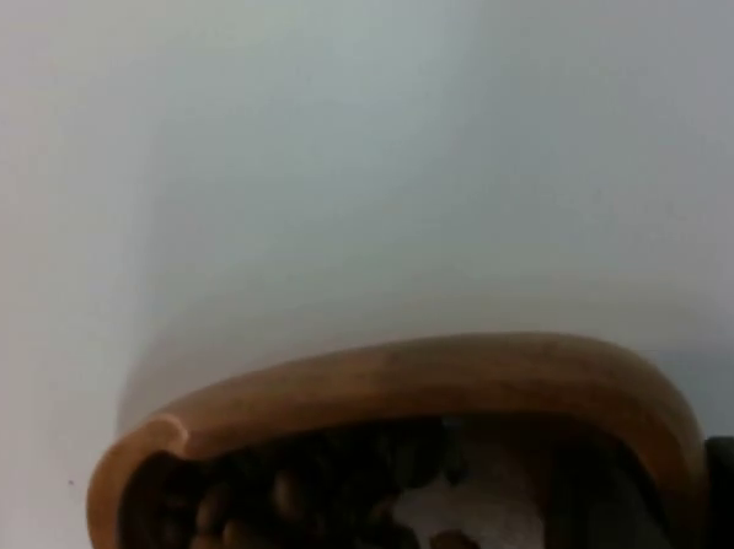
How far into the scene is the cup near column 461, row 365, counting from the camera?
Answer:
10.7 centimeters
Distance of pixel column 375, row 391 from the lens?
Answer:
10.7 centimeters
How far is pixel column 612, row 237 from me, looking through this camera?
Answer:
12.5 centimeters
